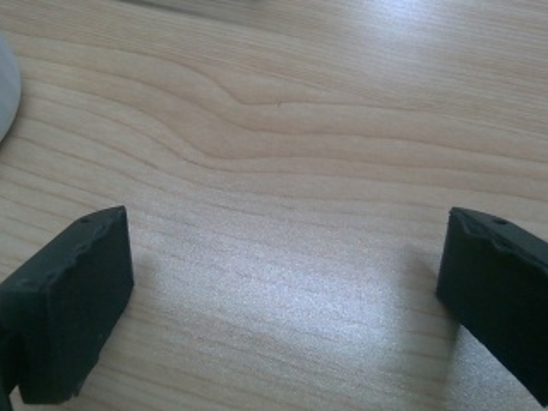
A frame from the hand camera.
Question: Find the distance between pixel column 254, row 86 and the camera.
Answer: Looks like 13.7 centimetres.

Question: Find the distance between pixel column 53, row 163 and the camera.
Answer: Looks like 11.7 centimetres.

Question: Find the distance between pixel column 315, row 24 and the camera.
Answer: Looks like 15.4 centimetres.

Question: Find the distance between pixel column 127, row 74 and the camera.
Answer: Looks like 13.7 centimetres.

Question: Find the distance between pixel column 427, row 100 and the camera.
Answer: Looks like 13.7 centimetres.

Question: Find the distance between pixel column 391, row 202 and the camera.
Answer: Looks like 11.7 centimetres.

